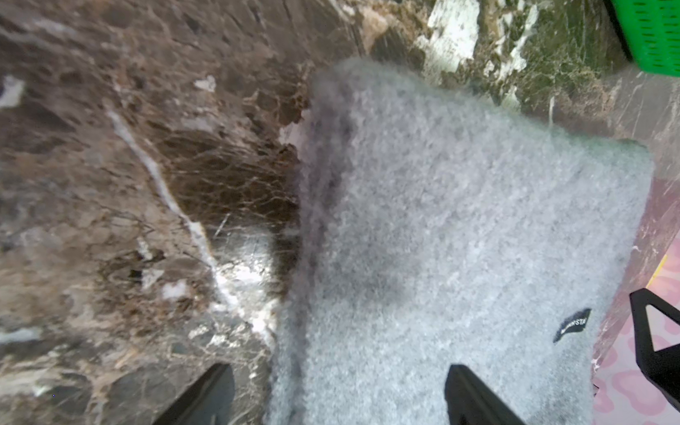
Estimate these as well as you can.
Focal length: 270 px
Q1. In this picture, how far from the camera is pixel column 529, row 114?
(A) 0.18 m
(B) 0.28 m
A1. (A) 0.18 m

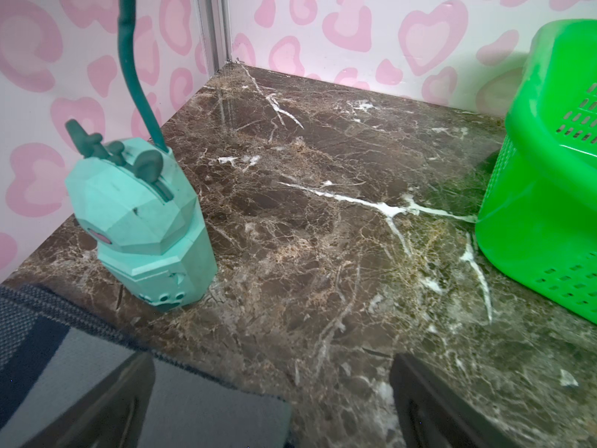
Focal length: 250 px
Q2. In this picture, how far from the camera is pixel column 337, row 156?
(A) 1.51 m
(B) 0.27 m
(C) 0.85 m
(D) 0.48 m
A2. (B) 0.27 m

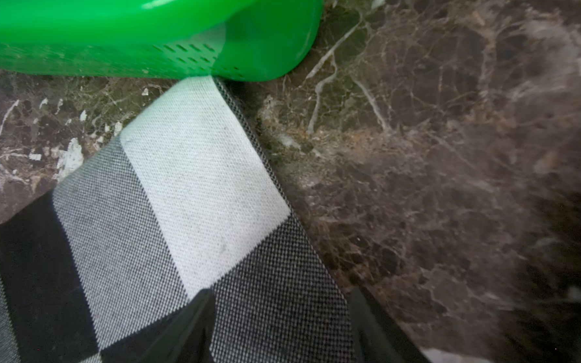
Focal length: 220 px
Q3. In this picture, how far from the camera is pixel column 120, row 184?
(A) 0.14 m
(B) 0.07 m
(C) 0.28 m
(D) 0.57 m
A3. (A) 0.14 m

